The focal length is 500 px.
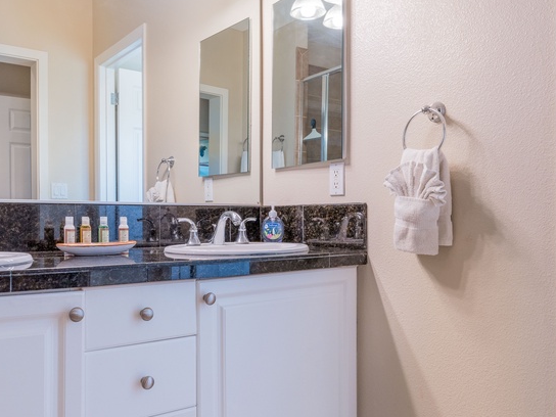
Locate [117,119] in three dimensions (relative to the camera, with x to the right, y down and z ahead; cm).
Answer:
(-60, -33, 184)

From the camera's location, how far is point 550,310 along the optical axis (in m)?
1.24

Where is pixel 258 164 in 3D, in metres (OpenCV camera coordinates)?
(-0.09, -0.19, 2.15)

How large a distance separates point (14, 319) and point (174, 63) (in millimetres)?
1277

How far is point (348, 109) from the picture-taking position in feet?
5.91

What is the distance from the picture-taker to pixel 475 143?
1401 mm

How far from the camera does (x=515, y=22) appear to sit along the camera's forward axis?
133 cm

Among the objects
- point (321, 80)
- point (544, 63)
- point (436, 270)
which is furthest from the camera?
point (321, 80)

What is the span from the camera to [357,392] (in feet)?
5.67

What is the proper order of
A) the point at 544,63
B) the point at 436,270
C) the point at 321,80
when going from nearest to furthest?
the point at 544,63 → the point at 436,270 → the point at 321,80

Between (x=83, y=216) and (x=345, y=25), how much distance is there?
1138mm

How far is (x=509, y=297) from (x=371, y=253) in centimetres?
48

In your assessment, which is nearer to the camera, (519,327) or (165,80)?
(519,327)

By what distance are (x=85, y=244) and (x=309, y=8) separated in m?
1.21

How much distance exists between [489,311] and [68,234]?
4.23ft

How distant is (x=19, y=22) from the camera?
164cm

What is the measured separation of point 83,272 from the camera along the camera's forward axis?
1.12 m

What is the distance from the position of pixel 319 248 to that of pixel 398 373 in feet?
1.59

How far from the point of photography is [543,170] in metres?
1.26

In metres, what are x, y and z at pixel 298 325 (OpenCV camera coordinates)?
(0.06, 0.36, 1.54)

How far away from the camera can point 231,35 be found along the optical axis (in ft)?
7.06

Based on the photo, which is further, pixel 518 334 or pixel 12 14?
pixel 12 14

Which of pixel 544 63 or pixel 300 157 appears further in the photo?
pixel 300 157
